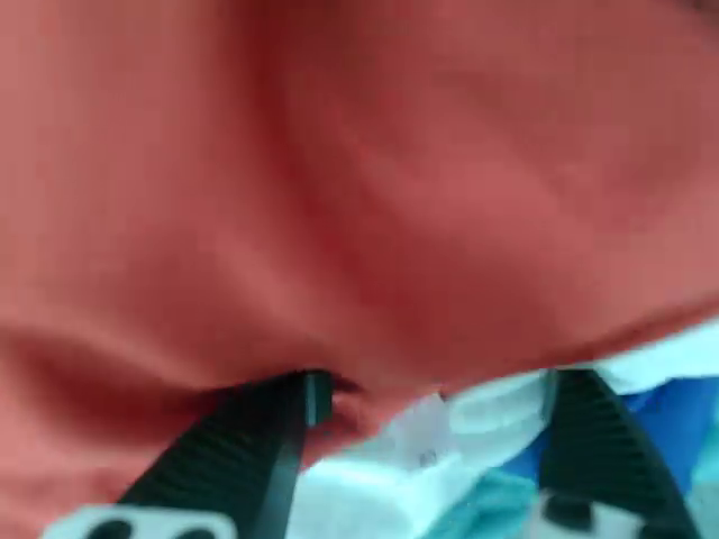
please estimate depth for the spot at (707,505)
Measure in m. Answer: 0.151 m
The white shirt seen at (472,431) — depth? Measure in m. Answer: 0.145 m
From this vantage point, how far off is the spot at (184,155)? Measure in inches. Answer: 3.9 in
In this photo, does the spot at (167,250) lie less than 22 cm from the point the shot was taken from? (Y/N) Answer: Y
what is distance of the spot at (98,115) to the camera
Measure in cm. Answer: 9.4 cm
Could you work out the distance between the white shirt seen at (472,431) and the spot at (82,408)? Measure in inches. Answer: 4.0 in
